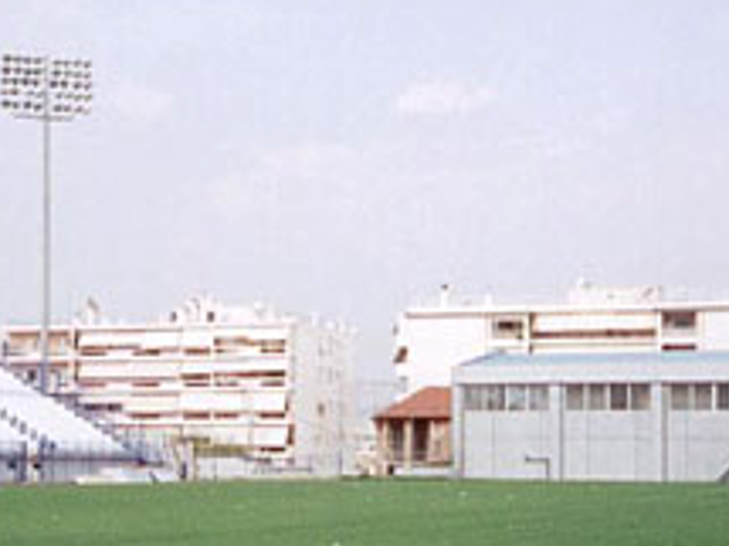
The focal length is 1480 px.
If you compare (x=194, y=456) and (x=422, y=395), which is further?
(x=422, y=395)

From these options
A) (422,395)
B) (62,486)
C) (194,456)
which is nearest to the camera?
(62,486)

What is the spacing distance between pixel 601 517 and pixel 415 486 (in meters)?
17.5

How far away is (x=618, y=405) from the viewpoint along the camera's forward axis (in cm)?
4704

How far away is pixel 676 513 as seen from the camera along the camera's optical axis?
24.3 meters

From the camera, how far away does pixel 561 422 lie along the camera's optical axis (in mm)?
47662

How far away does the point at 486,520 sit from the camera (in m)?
22.0

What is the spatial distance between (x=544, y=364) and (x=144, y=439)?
521 inches

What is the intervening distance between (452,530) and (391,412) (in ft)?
165

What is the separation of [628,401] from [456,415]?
5716 mm

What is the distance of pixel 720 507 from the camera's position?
2656 centimetres

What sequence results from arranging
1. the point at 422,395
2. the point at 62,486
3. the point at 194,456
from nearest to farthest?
the point at 62,486, the point at 194,456, the point at 422,395

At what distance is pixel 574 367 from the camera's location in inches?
1882

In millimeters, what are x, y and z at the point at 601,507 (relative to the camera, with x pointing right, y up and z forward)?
(4146, -4153, 26657)

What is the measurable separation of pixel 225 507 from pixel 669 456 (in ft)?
75.5

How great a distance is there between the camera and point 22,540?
55.5ft

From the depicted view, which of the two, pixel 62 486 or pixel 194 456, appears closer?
pixel 62 486

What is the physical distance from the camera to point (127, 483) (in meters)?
41.2

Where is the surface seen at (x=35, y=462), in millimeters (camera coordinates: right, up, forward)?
(-9099, -5252, 40078)

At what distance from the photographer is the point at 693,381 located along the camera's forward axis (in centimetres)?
4616

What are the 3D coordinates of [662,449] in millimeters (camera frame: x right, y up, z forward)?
(8981, -5418, 46313)

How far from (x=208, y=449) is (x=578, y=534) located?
44.8 meters
